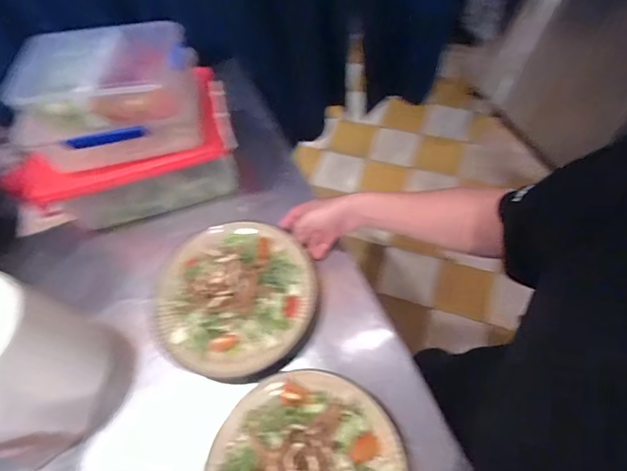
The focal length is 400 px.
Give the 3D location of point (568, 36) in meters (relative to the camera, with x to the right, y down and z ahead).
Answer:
(0.762, -0.594, 1.165)

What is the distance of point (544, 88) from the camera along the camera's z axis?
1.265 metres

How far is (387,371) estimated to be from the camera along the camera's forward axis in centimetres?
58.4

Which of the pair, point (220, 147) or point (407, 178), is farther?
point (407, 178)

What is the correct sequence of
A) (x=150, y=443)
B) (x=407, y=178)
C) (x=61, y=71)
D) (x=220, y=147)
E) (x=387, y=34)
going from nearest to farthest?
(x=61, y=71) < (x=150, y=443) < (x=220, y=147) < (x=387, y=34) < (x=407, y=178)

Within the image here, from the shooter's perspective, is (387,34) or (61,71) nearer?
(61,71)

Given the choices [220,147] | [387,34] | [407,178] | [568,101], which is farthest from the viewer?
[407,178]

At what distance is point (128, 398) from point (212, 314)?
0.169 m

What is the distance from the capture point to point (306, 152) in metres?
1.592

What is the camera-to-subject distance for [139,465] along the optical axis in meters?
0.552

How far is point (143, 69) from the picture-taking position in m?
0.511

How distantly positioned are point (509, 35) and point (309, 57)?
2.459 ft

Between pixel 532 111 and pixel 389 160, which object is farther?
pixel 389 160

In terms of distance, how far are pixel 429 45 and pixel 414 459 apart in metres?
1.469

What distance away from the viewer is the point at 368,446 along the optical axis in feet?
1.673

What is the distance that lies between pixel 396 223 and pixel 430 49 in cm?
129.4

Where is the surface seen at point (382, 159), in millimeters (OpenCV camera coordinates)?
(277, -305, 1601)

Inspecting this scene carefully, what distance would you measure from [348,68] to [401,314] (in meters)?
0.989

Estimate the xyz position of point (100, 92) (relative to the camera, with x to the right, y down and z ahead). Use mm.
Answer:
(-264, -178, 505)

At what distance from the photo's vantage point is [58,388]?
0.526 metres

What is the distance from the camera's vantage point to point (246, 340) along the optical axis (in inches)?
23.43

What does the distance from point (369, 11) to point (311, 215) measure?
3.429 feet

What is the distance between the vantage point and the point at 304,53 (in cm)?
155.3
